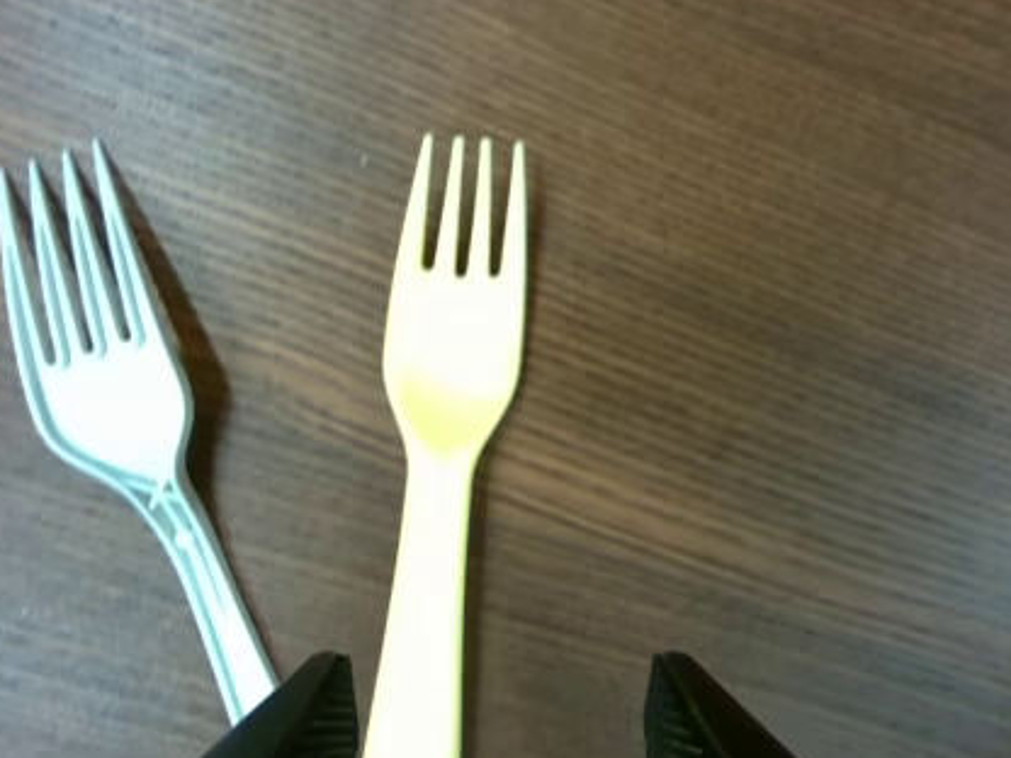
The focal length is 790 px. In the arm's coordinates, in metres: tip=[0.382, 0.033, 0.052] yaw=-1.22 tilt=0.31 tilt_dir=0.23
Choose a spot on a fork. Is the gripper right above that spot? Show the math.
Fork: at (110, 402)
Where the gripper would land: (492, 531)
Gap right in the picture ≈ -0.068 m
Gap up in the picture ≈ 0.028 m
Picture right, in the arm's axes = (cos(yaw), sin(yaw)) = (cos(-1.22), sin(-1.22)) = (0.344, -0.939)
Picture up, in the arm's axes = (-sin(yaw), cos(yaw)) = (0.939, 0.344)
Move = gap right × picture right + gap up × picture up = -0.068 × (0.344, -0.939) + 0.028 × (0.939, 0.344) = (0.003, 0.073) m
New position = tip + move = (0.382, 0.033) + (0.003, 0.073) = (0.385, 0.106) m
Distance to move = √(0.003² + 0.073²) = 0.073 m
Lined up (within 0.02 m)? 0.073 ≥ 0.02, so no
